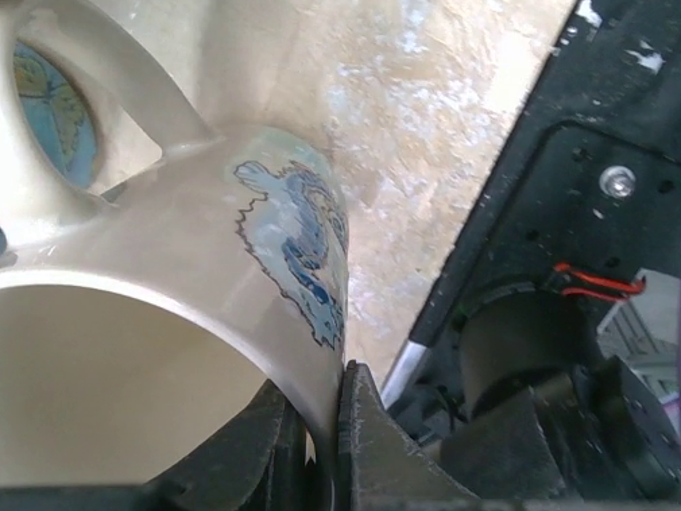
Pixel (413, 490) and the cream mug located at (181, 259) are 0.060 m apart.
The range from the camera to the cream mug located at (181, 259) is 0.107 m.
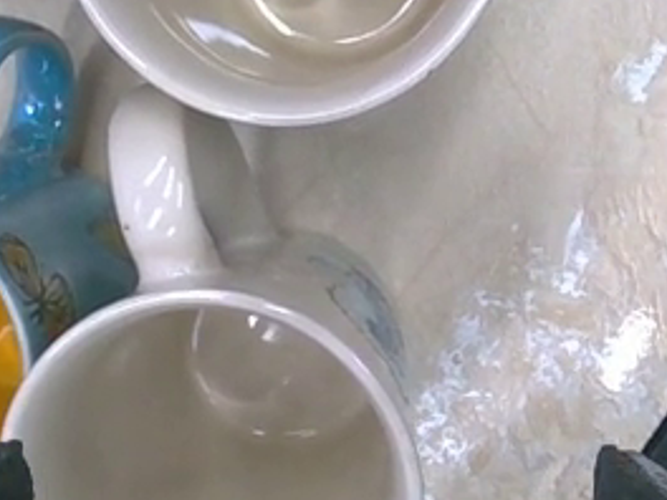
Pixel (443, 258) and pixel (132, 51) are 0.165 m apart.
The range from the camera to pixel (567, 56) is 0.345 m.
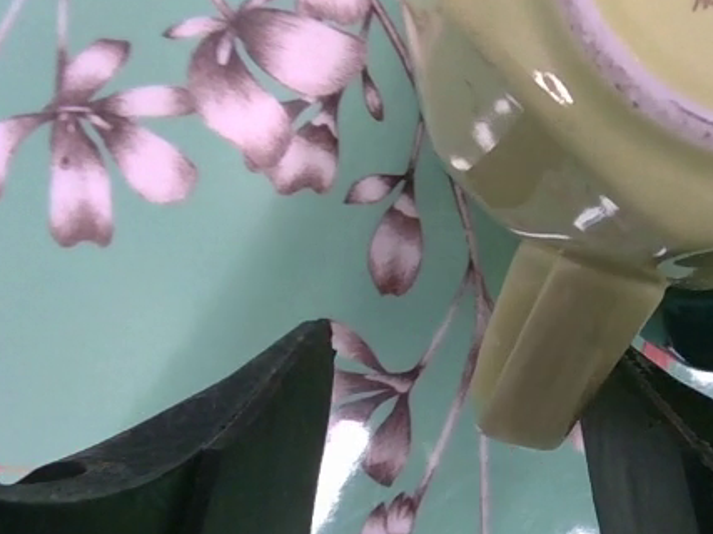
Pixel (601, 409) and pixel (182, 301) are 0.110 m apart.
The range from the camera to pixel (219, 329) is 0.188 m.
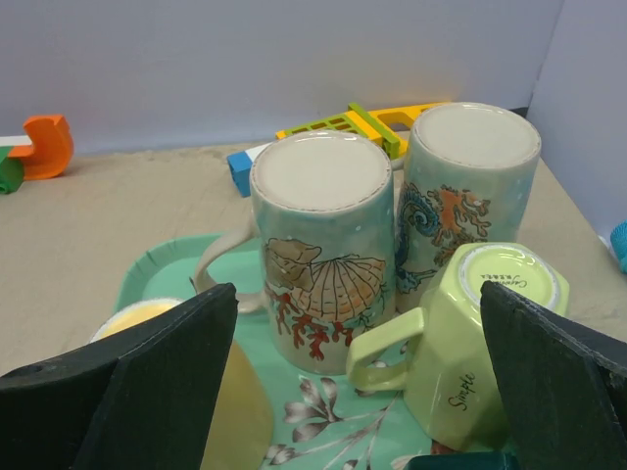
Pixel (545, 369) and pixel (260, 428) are 0.188 m apart.
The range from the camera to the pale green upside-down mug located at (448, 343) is 0.196 m.
